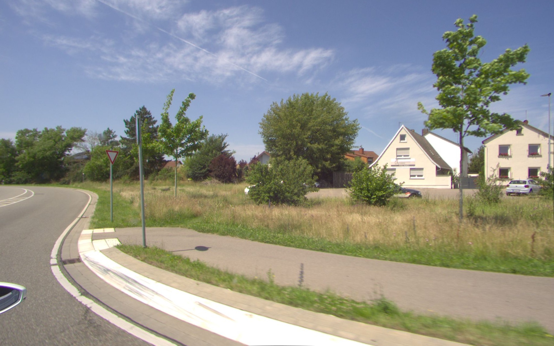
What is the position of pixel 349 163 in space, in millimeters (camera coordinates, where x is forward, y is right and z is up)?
(55226, 14133, 2882)

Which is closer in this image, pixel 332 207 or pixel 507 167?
pixel 332 207

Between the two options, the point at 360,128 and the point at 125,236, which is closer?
the point at 125,236

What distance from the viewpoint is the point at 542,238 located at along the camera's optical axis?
629cm

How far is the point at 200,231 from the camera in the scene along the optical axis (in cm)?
925

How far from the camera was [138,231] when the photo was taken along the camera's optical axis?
9.11 m

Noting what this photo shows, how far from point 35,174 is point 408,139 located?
70423 millimetres

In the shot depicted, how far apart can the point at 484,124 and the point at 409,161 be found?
33.0 metres

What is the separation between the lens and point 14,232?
8.86 meters

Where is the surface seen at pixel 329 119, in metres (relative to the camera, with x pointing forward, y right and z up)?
(37.74, 6.90, 7.53)

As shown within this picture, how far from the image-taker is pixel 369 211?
11.7 meters

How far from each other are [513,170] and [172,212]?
40.3m

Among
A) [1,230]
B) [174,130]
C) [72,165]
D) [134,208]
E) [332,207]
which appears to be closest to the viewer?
[1,230]

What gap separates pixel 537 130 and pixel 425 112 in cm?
3792

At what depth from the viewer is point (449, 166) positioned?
45.6m

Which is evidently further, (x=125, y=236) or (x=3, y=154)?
(x=3, y=154)

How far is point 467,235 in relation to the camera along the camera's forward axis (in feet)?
23.1

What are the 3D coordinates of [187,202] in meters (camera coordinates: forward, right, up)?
(13.80, -4.38, -1.13)

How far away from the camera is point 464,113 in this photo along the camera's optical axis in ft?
24.9

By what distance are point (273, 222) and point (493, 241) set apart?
5599mm

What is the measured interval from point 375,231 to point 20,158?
72.3 metres

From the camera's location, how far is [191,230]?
931cm

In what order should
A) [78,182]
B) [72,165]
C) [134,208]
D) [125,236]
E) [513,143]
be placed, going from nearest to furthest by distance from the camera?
[125,236] → [134,208] → [513,143] → [78,182] → [72,165]
